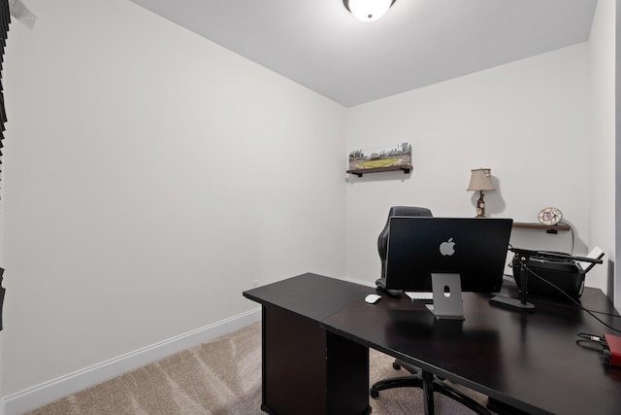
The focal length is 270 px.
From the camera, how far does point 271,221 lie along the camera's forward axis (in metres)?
2.98

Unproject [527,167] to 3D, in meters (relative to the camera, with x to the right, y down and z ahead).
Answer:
(2.15, -0.39, 2.69)

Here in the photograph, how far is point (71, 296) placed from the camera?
1745 millimetres

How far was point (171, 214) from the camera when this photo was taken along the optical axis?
87.0 inches

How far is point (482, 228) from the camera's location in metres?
1.20

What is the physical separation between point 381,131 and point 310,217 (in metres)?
1.53

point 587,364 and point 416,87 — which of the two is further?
point 416,87

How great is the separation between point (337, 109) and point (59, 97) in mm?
3010

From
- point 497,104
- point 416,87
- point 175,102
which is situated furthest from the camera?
point 416,87

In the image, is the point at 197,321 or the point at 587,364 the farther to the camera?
the point at 197,321

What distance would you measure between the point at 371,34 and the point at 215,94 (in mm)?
1453

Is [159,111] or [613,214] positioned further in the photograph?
[159,111]

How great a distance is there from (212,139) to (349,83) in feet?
5.82

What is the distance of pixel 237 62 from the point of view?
2.65 meters

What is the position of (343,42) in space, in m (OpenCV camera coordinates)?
(0.30, -1.46, 2.40)

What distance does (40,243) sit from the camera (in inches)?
64.6

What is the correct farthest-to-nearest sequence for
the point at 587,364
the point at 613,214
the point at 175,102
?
the point at 175,102 > the point at 613,214 > the point at 587,364

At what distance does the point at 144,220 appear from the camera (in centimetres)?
206

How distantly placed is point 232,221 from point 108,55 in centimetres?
154

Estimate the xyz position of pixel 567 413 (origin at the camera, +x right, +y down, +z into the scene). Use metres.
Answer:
(0.61, 0.49, 0.65)

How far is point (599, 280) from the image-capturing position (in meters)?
2.00

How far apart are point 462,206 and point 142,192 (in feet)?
10.4

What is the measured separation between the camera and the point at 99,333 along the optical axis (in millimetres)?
1851
